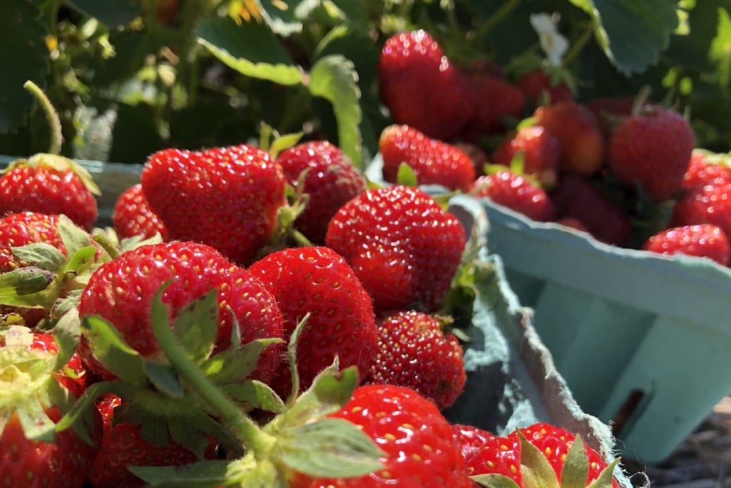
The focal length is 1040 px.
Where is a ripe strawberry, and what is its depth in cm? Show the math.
Pixel: (190, 283)
Edges: (85, 288), (279, 311)
Apparent size = √((279 − 85)² + (311 − 288)²) = 195 px
Real size ≈ 3.8 cm
Depth = focal length × real size ÷ apparent size = 1040 × 3.8 ÷ 195 = 20.3 cm
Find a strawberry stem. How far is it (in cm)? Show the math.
Pixel: (48, 115)
Edges: (30, 80), (61, 150)
Apparent size = √((61 − 30)² + (150 − 80)²) = 77 px
Real size ≈ 2.0 cm
Depth = focal length × real size ÷ apparent size = 1040 × 2.0 ÷ 77 = 27.0 cm
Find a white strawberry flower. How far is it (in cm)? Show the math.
Pixel: (549, 36)
Edges: (539, 13), (561, 64)
Apparent size = √((561 − 539)² + (64 − 13)²) = 56 px
Real size ≈ 2.1 cm
Depth = focal length × real size ÷ apparent size = 1040 × 2.1 ÷ 56 = 39.0 cm
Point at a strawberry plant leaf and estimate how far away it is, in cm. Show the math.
Pixel: (342, 100)
Edges: (327, 55), (361, 167)
Apparent size = √((361 − 327)² + (167 − 55)²) = 117 px
Real size ≈ 3.8 cm
Depth = focal length × real size ÷ apparent size = 1040 × 3.8 ÷ 117 = 33.8 cm
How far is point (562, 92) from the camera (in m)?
0.412
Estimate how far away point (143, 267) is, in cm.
20.1
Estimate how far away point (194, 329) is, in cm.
19.1
